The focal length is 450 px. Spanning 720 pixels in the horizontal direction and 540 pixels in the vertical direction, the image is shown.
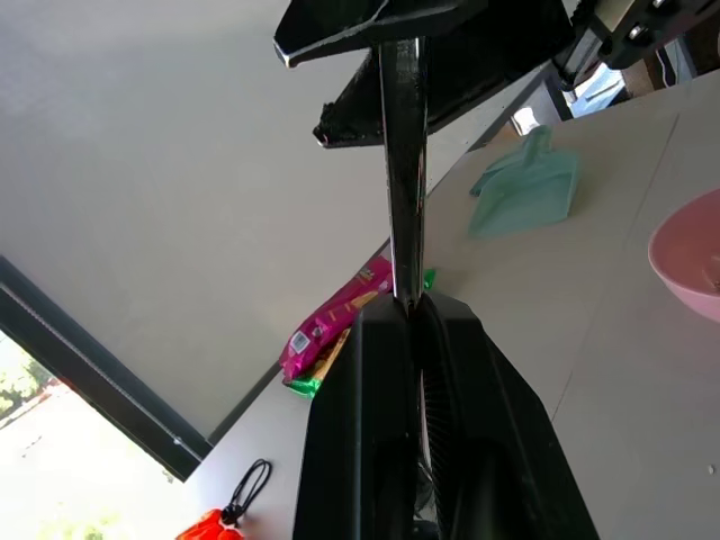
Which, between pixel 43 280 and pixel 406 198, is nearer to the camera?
pixel 406 198

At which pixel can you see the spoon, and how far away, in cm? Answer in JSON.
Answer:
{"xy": [401, 169], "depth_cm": 8.0}

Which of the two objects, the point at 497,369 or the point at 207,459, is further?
the point at 207,459

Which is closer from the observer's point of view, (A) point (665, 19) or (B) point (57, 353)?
(A) point (665, 19)

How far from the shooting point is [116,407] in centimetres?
73.1

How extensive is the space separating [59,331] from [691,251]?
2.599ft

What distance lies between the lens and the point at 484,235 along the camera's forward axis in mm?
557

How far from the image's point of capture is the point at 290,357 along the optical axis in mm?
567

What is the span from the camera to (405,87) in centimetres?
7.3

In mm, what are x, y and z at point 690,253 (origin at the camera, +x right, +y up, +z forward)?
(227, 12, 304)

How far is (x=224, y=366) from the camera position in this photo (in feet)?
2.473

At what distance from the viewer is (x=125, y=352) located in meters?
0.701

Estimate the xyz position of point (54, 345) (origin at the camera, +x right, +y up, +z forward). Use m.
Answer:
(-0.471, -0.114, 0.672)

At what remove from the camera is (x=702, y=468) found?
22.7 centimetres

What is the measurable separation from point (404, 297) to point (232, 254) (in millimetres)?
691

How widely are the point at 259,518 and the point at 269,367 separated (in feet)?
1.238

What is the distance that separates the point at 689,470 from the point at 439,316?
0.785ft

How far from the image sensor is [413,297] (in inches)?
3.56
